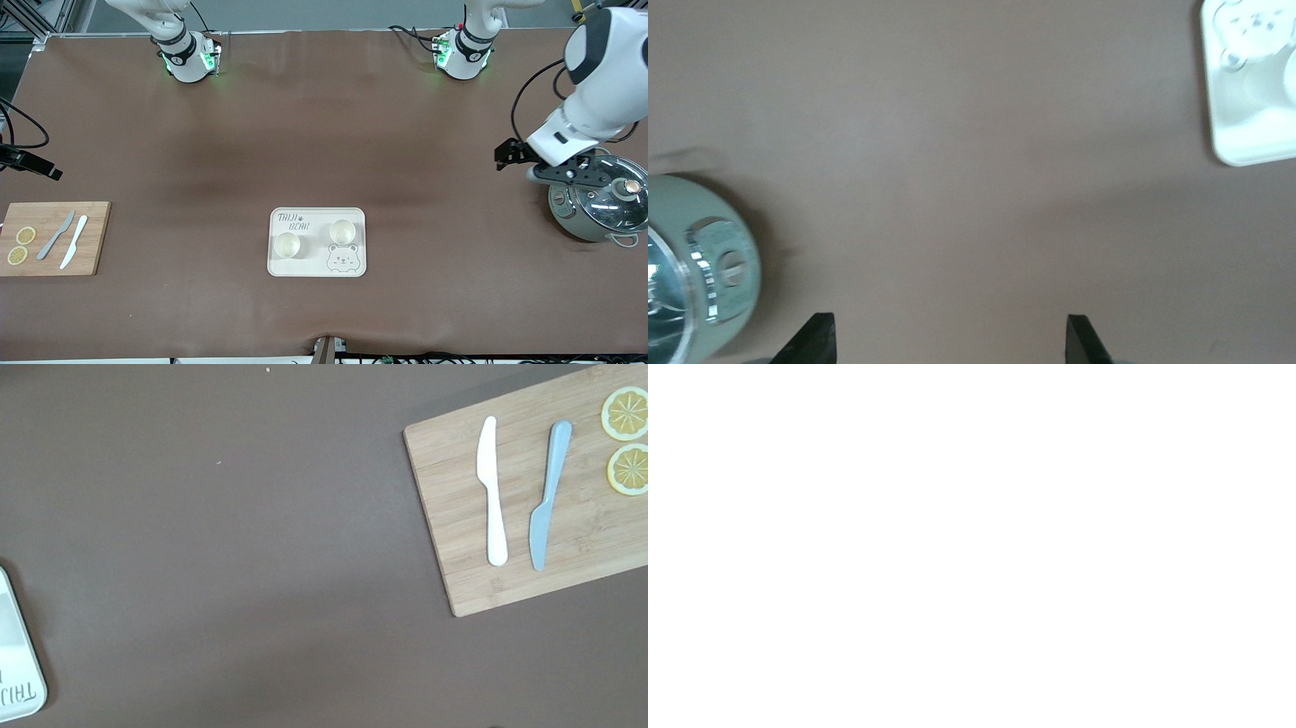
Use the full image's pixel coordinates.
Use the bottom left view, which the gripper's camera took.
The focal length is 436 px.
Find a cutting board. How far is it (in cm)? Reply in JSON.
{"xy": [524, 490], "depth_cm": 51.6}
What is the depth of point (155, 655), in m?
0.579
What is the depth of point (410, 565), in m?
0.544
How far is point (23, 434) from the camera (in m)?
0.558
